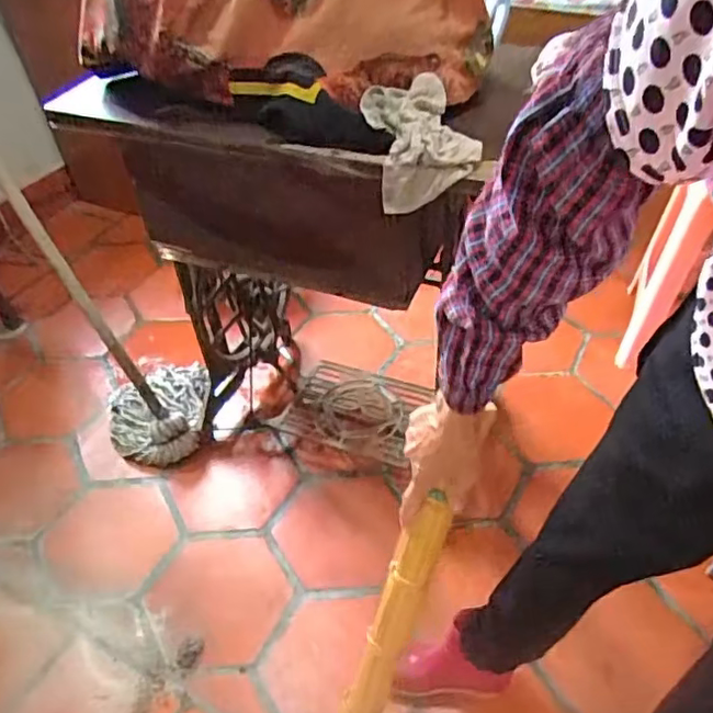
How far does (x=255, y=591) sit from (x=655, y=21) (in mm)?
1060

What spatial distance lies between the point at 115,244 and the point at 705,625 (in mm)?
1739

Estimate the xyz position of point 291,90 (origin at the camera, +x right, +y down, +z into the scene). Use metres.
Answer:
(-0.080, -0.322, 0.812)

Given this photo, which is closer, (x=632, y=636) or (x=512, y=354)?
(x=512, y=354)

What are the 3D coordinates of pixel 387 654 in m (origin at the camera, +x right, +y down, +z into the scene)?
(0.034, 0.327, 0.664)

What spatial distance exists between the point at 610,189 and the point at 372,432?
39.83 inches

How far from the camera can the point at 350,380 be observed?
142.4 cm

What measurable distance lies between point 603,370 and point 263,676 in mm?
1002

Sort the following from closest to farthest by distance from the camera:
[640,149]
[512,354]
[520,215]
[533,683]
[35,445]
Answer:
[640,149]
[520,215]
[512,354]
[533,683]
[35,445]

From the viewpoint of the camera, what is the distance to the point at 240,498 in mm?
1232

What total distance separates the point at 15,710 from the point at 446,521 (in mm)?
848

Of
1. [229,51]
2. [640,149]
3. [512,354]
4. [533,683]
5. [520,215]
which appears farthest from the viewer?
[533,683]

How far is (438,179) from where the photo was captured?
2.473 feet

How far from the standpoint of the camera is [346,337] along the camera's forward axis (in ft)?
5.47

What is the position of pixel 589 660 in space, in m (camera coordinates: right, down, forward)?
(0.369, 0.484, 0.961)

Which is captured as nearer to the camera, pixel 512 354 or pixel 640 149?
pixel 640 149

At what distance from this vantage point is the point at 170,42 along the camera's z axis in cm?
81.7

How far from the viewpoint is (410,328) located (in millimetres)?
1572

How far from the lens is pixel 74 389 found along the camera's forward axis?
1.55 metres

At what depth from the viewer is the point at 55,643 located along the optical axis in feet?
3.46

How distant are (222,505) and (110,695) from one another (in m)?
0.38

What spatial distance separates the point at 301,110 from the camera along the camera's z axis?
0.81m
